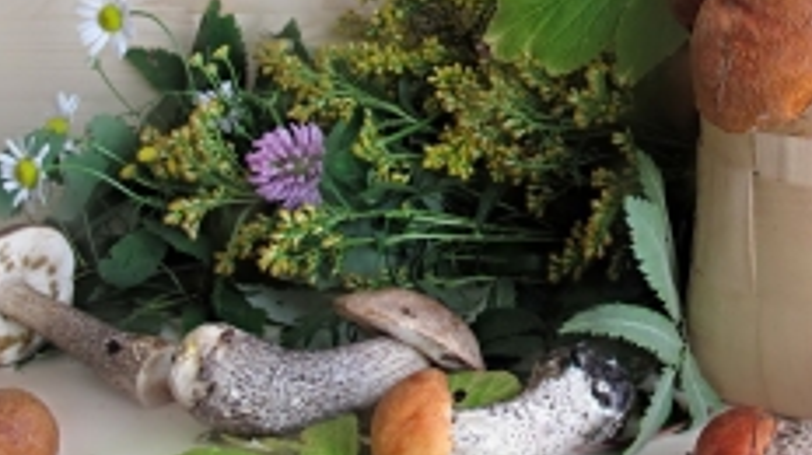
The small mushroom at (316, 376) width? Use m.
roughly 0.037 meters
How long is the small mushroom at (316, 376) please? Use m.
roughly 0.099 meters
